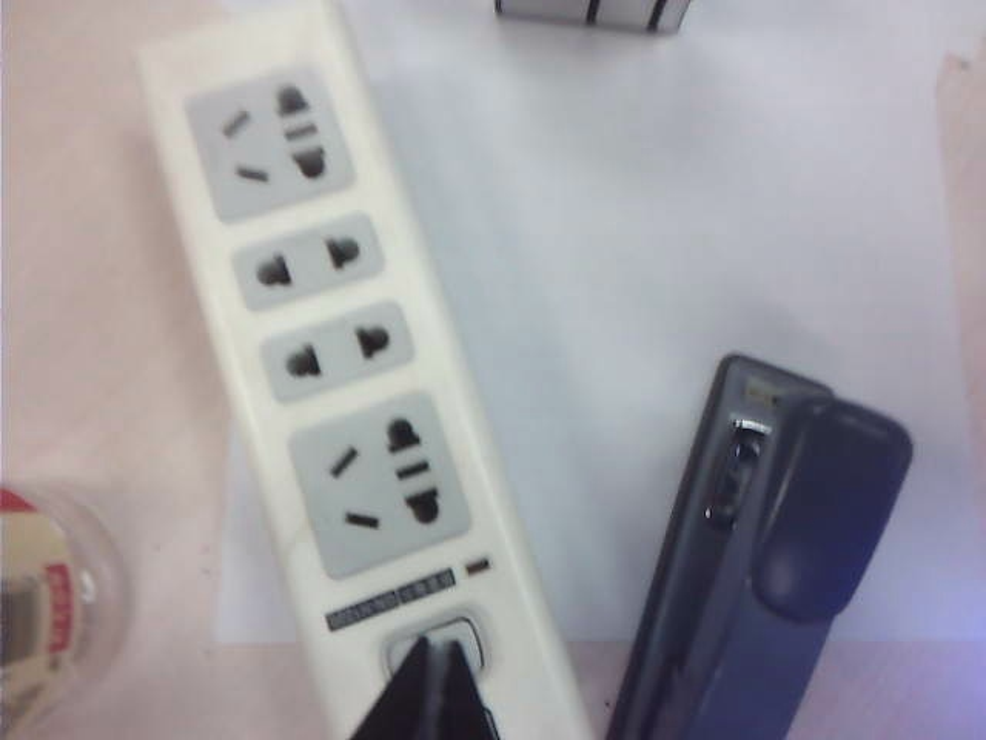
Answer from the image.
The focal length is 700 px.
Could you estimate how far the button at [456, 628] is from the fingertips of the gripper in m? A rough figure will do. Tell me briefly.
0.06 metres.
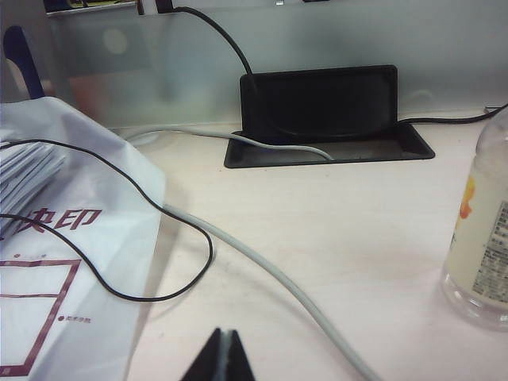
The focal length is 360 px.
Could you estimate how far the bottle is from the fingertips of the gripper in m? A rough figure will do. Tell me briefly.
0.20 metres.
